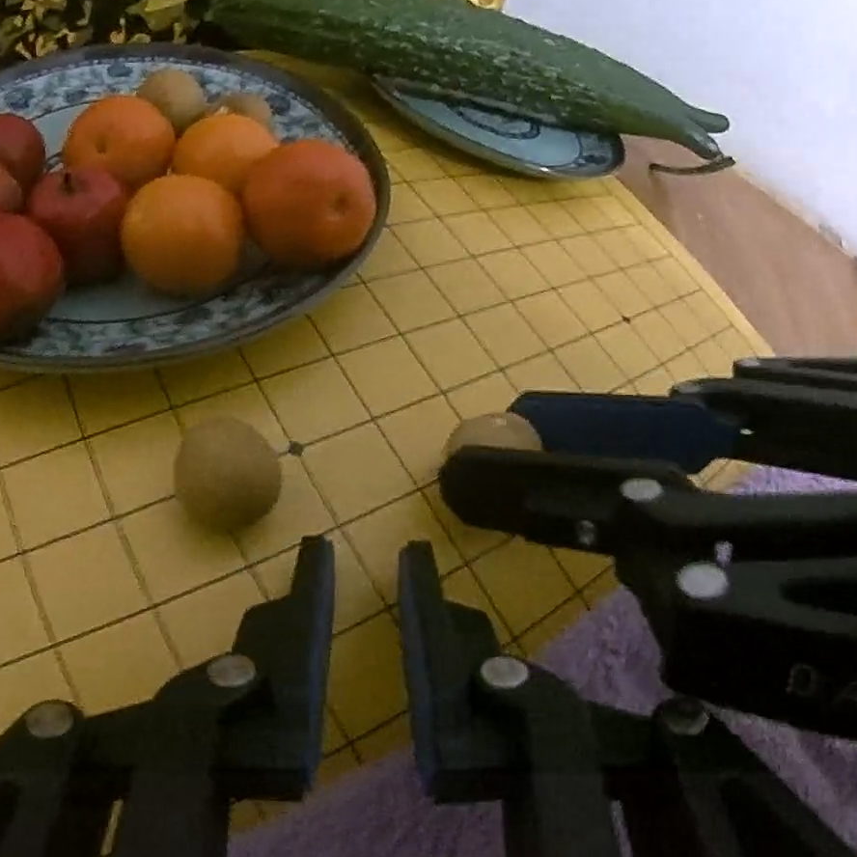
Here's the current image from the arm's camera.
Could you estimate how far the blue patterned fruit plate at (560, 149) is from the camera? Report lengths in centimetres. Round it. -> approximately 27cm
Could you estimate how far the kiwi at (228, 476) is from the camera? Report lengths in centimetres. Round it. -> approximately 12cm
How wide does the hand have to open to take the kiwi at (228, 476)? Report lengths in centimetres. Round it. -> approximately 2cm
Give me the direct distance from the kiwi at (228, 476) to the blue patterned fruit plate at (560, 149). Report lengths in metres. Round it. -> approximately 0.25m
